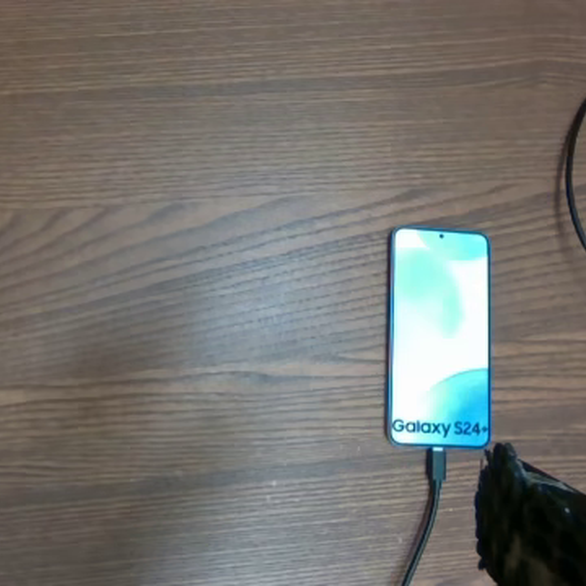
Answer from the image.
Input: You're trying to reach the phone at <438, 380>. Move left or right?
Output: right
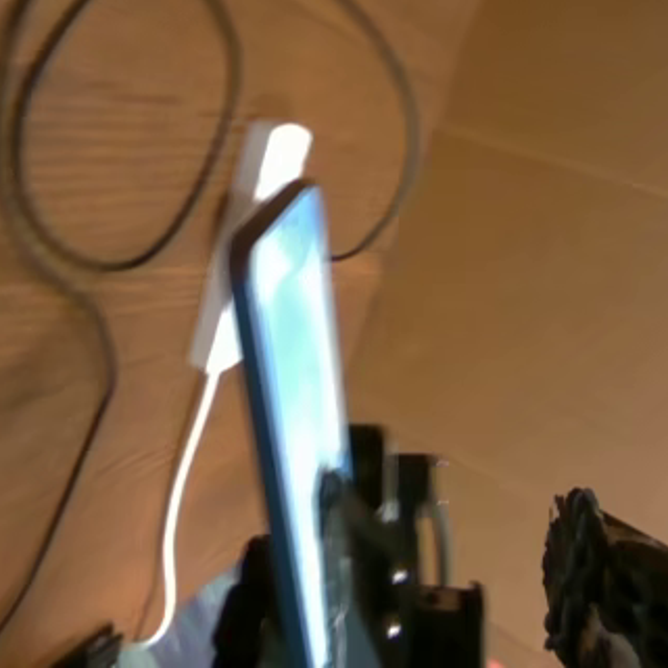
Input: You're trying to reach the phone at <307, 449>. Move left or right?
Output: right
